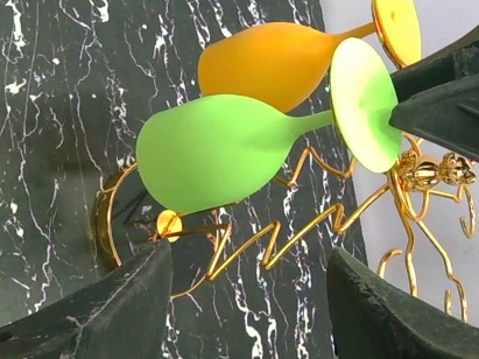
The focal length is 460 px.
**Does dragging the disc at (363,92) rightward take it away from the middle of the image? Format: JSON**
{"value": "yes"}

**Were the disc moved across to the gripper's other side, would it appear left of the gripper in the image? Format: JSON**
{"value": "yes"}

